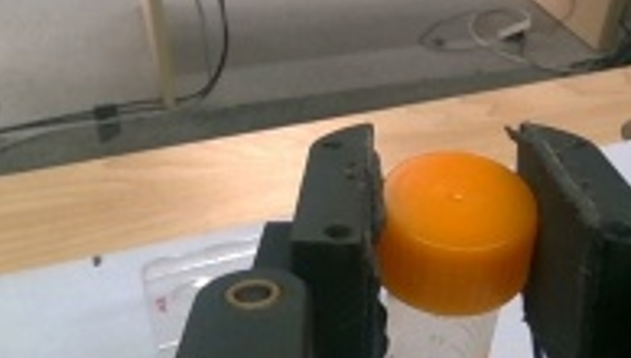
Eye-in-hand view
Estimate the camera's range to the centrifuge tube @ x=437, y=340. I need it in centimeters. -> 9.6
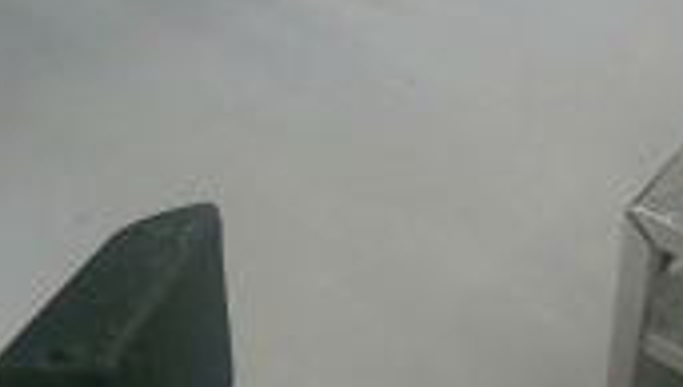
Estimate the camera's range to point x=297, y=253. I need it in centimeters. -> 24.7
